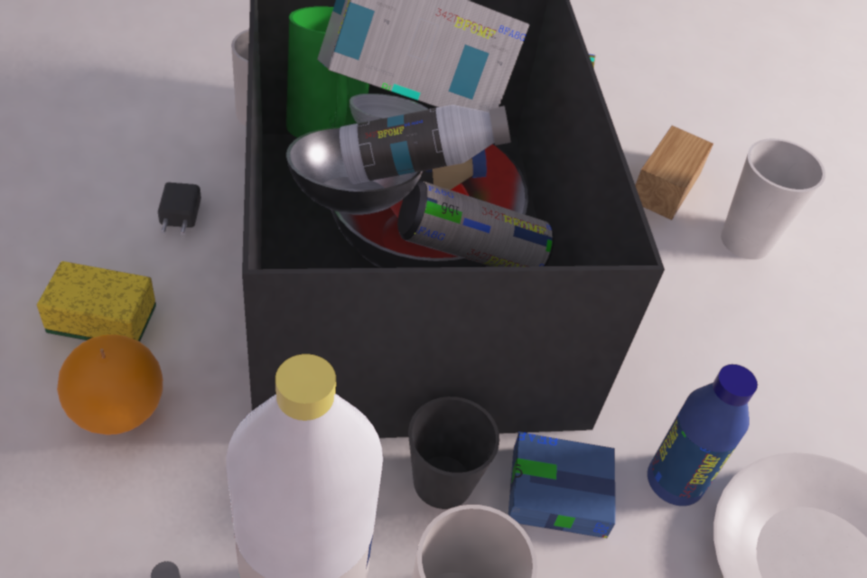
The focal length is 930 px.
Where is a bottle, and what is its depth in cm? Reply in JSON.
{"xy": [419, 141], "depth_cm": 75.4}
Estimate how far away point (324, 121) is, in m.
0.898
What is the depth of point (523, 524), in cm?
77.2
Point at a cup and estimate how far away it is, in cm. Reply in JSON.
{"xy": [451, 448], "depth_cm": 79.5}
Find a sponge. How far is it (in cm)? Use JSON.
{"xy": [96, 302], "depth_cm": 82.2}
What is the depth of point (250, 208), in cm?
68.5
